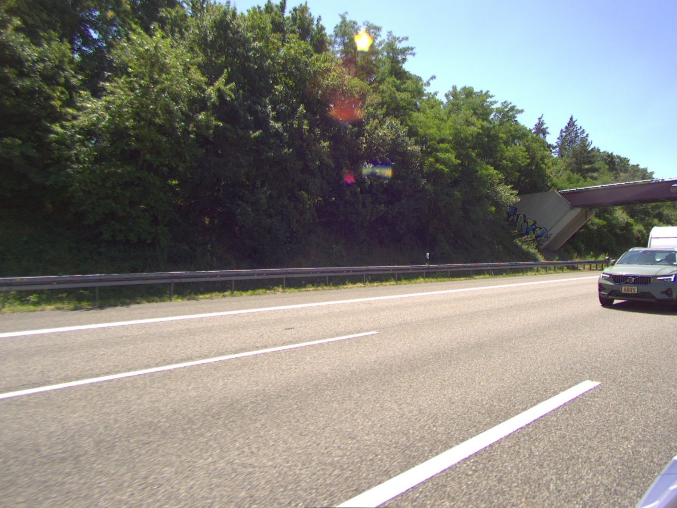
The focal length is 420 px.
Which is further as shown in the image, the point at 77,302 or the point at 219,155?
the point at 219,155

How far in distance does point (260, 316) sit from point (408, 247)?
1858cm

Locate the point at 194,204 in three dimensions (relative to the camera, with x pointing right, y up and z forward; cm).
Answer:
(-723, 241, 2135)

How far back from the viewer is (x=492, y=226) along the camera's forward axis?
106ft

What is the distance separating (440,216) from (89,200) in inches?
819

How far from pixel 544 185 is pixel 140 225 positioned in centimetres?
4101

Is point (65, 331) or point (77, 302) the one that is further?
point (77, 302)

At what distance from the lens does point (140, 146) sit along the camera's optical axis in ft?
54.6

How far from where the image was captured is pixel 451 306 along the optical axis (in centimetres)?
1089

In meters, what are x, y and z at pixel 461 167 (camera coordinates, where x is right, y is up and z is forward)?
(8.60, 5.79, 28.93)

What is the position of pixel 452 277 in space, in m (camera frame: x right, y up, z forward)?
(5.80, -1.16, 21.21)

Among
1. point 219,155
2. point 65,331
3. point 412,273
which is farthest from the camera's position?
point 412,273

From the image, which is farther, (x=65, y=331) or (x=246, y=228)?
(x=246, y=228)

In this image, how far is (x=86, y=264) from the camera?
48.2ft

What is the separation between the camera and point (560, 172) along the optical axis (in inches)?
2113

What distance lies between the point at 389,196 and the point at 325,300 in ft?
46.9

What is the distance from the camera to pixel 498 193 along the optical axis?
3233 cm

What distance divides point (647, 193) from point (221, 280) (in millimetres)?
32805

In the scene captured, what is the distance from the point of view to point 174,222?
1911cm

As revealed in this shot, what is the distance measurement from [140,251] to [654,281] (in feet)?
54.6

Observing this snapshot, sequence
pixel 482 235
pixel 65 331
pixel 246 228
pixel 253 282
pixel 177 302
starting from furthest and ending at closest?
pixel 482 235, pixel 246 228, pixel 253 282, pixel 177 302, pixel 65 331

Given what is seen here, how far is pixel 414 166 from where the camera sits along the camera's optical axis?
25632mm

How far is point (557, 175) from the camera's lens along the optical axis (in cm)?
4537
